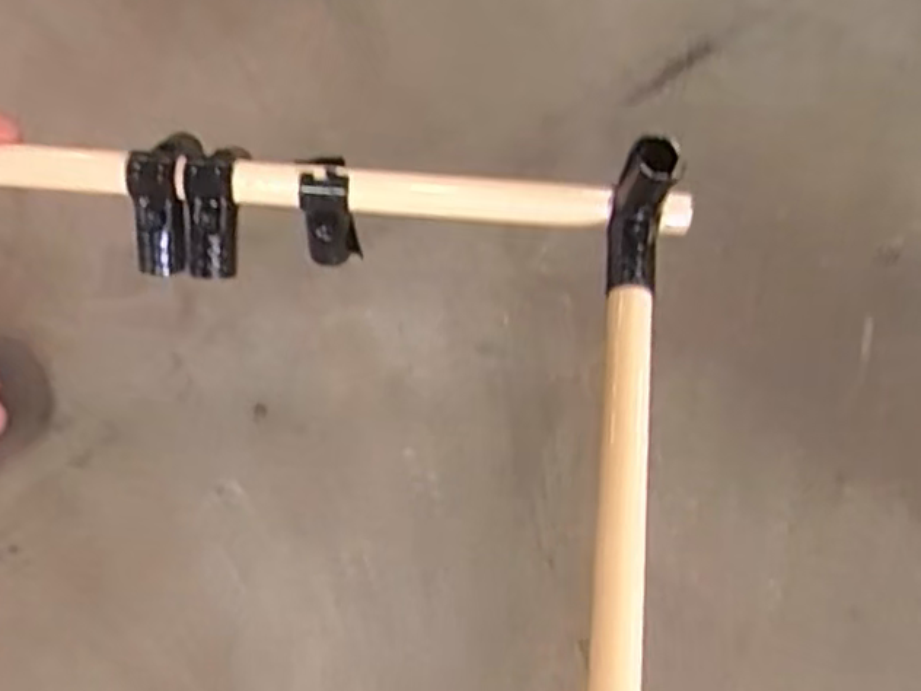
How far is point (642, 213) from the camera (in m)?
0.568
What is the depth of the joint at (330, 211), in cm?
62.2
